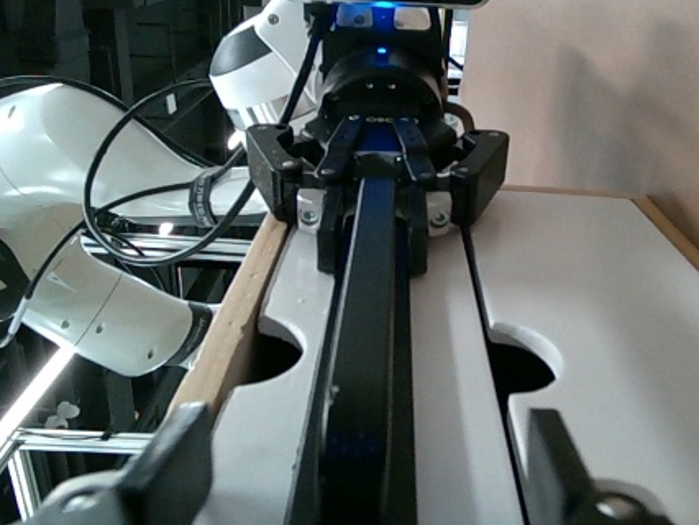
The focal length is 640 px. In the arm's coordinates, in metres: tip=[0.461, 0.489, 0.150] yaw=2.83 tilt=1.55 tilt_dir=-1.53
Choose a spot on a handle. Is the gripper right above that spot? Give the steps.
Handle: at (365, 361)
Spot straight below the gripper: (372, 429)
Error right in the image ~ 0.028 m
Error up in the image ~ -0.007 m (as if seen from straight overhead; perspective puts the point's pixel above the landing spot)
Image right, in the arm's axes = (cos(yaw), sin(yaw)) = (cos(2.83), sin(2.83)) = (-0.952, 0.307)
Image up, in the arm's axes = (-sin(yaw), cos(yaw)) = (-0.307, -0.952)
Move = error right * image right + error up * image up = 0.028 * (-0.952, 0.307) + (-0.007) * (-0.307, -0.952) = (-0.025, 0.015) m
Target = tip + move = (0.461, 0.489) + (-0.025, 0.015) = (0.436, 0.504) m
Length of the move = sqrt((-0.025)**2 + 0.015**2) = 0.029 m
Lined up (within 0.02 m)? 0.029 >= 0.02, so no
